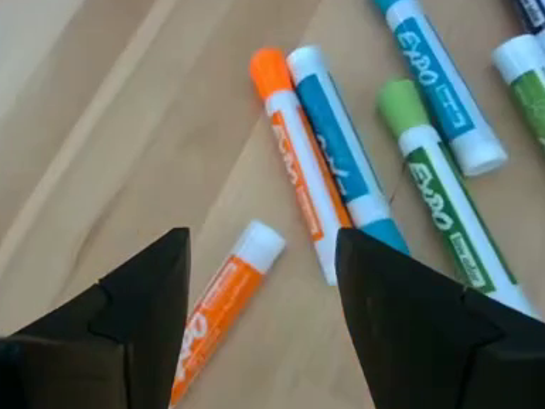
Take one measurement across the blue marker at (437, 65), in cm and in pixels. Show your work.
True size ≈ 1.8 cm
Opposite edges: (415, 78), (451, 58)
Size in pixels = √((451 - 415)² + (78 - 58)²) = 41 px
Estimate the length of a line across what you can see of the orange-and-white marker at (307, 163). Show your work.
True size ≈ 1.7 cm
Opposite edges: (287, 171), (322, 158)
Size in pixels = √((322 - 287)² + (171 - 158)²) = 37 px
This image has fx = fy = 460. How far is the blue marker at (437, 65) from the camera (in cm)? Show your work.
Distance from the camera = focal length × true size / size in pixels = 460 × 1.8 / 41 = 20.2 cm
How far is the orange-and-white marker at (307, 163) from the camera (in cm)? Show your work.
Distance from the camera = focal length × true size / size in pixels = 460 × 1.7 / 37 = 21.1 cm
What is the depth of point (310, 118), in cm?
21.8
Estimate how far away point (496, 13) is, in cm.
23.6
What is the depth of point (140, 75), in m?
0.262
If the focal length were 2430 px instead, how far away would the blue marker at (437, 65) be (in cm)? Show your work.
Distance from the camera = focal length × true size / size in pixels = 2430 × 1.8 / 41 = 106.7 cm
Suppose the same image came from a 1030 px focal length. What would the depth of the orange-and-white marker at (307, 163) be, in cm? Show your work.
Distance from the camera = focal length × true size / size in pixels = 1030 × 1.7 / 37 = 47.3 cm
